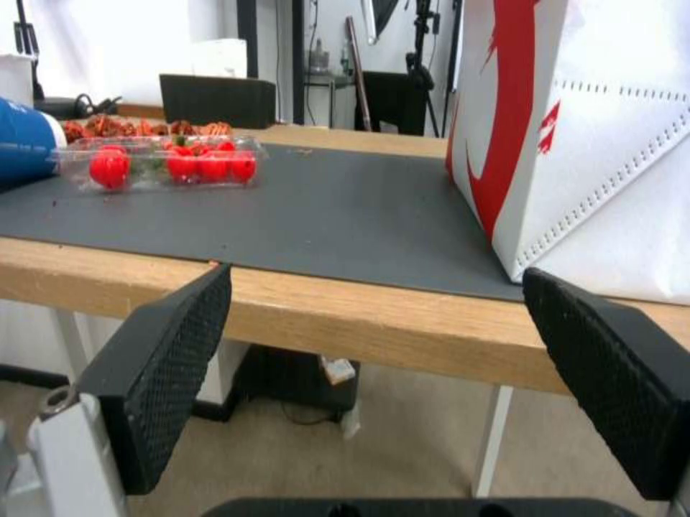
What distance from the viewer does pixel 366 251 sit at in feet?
0.851

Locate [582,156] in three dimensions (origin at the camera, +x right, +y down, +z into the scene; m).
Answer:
(0.137, -0.045, 0.200)

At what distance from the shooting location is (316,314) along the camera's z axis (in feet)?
0.633

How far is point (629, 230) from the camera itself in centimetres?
20.5

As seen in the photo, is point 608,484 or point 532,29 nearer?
point 532,29

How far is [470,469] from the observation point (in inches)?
42.18

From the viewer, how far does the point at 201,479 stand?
1.005m

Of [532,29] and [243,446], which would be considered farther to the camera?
[243,446]

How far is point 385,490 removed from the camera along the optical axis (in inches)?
39.69

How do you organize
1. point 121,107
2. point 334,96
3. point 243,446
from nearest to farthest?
point 121,107 < point 243,446 < point 334,96

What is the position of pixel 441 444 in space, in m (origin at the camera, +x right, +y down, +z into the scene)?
(0.310, 0.455, 1.135)

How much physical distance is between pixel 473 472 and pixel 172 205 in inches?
41.65

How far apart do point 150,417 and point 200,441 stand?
118.6 centimetres

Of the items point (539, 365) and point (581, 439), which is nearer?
point (539, 365)

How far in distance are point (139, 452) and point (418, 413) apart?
1255 mm

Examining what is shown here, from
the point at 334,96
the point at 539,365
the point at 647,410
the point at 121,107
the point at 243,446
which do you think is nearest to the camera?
the point at 647,410

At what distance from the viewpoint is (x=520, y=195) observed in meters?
0.224

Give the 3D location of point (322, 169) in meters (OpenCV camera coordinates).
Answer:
(-0.034, -0.093, 0.476)

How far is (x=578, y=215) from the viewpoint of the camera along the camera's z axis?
0.208 meters

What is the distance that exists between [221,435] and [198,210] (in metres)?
0.962

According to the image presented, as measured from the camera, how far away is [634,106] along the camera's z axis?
0.623 feet

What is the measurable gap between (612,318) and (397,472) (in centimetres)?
107.9

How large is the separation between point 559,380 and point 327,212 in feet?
0.712
